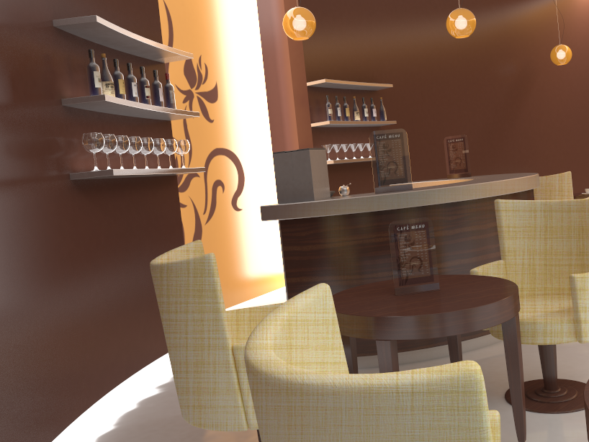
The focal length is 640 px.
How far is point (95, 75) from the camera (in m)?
3.704
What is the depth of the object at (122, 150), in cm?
399.3
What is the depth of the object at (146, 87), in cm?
439.0
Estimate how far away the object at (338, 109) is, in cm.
712.0
